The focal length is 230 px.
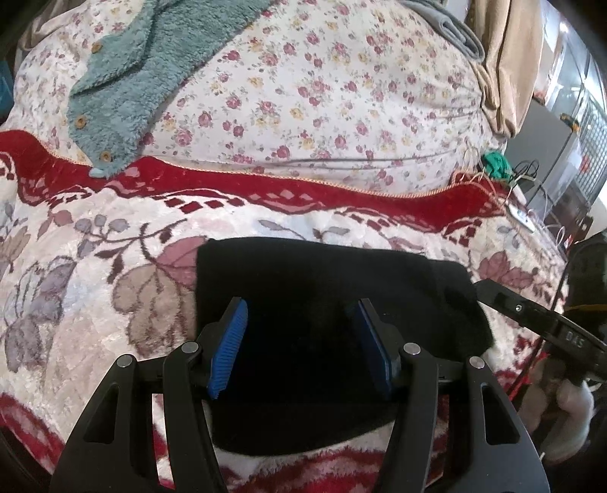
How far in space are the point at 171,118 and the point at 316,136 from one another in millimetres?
280

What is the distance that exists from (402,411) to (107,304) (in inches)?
8.81

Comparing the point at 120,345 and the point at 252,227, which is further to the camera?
the point at 252,227

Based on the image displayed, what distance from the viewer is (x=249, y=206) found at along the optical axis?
1.037 ft

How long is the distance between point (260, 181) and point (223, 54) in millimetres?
279

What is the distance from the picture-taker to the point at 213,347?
78mm

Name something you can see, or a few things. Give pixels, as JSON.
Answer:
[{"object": "floral plush blanket", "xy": [95, 266]}]

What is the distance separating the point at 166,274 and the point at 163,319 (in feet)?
0.15

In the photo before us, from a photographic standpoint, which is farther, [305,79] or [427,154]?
[427,154]

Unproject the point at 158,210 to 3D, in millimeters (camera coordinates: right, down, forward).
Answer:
(-183, -49, 258)

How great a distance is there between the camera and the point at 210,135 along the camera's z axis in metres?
0.36

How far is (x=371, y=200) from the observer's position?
460 mm

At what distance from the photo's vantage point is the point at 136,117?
283mm

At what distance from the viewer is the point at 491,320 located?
281 mm

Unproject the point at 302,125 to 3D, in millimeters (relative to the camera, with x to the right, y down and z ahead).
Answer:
(4, -234, 402)

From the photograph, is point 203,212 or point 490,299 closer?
point 490,299

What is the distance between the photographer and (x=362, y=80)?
1.360 ft

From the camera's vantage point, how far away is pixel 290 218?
0.32 meters
